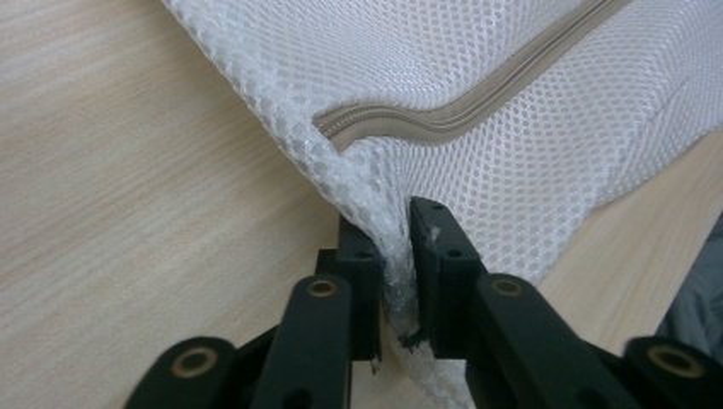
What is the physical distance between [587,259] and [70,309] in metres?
0.170

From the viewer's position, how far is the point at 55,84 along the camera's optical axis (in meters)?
0.112

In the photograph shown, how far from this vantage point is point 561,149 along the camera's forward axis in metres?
0.145

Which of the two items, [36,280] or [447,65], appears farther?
[447,65]

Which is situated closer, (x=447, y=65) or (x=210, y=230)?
(x=210, y=230)

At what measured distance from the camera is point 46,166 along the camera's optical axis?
10.4 cm

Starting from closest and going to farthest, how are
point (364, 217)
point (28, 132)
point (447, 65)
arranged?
1. point (364, 217)
2. point (28, 132)
3. point (447, 65)

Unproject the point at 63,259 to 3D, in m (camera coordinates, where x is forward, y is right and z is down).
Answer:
(0.098, -0.079, 0.015)

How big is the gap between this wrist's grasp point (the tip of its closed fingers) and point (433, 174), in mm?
22

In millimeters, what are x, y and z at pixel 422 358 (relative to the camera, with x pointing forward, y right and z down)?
(91, 15, 38)

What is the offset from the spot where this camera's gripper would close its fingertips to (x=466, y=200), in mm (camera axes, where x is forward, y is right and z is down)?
(6, 24, -9)

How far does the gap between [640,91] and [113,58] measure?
21.4 centimetres

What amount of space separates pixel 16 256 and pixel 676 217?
9.46 inches

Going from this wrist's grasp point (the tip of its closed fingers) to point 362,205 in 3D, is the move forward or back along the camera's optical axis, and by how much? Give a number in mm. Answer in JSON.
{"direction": "back", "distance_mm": 28}

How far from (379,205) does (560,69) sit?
13.4 cm

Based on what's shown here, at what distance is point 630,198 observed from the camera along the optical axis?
0.160m

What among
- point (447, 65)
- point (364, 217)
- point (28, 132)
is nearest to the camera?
point (364, 217)

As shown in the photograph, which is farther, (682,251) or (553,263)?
(682,251)

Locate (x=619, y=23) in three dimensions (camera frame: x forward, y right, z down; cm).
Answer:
(18.5, 13.0, -9.2)

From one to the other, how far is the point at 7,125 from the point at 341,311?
114mm

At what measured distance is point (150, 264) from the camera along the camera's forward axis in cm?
10.3

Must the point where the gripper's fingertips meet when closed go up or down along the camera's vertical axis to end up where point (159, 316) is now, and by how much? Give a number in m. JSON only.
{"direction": "down", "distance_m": 0.023}

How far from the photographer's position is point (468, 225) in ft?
0.378

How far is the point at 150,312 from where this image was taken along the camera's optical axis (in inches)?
3.91

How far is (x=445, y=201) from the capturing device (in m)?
0.116

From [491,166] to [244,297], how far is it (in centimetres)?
9.3

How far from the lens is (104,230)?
0.103 meters
